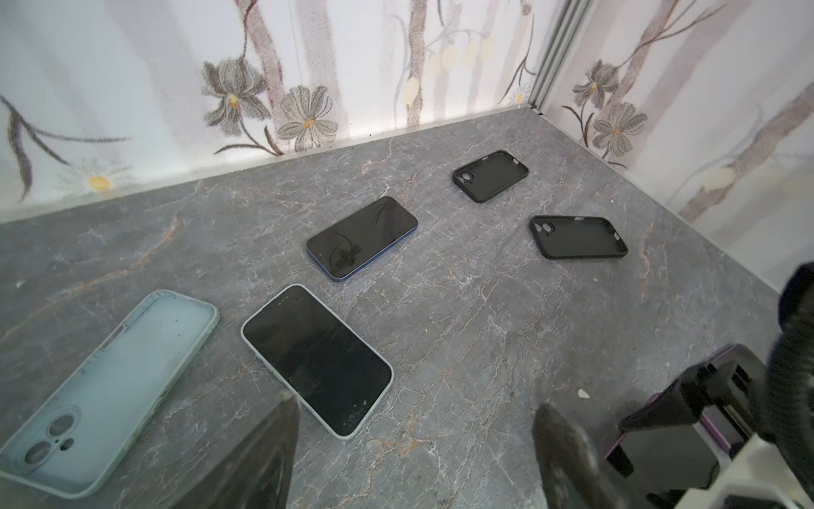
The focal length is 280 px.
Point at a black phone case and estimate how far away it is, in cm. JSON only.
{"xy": [496, 172], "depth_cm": 51.5}
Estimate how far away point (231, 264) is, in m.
0.333
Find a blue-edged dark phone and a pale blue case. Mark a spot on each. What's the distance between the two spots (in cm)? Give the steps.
Blue-edged dark phone: at (360, 237), depth ≈ 37.5 cm
Pale blue case: at (114, 391), depth ≈ 24.5 cm
Gap in the image plane ≈ 22.8 cm
Depth gap = 37.5 − 24.5 = 13.0 cm
Straight-line distance = √(gap in the image plane² + depth gap²) = √(22.8² + 13.0²) = 26.2 cm
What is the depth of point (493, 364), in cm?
31.3
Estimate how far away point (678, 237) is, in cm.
49.6
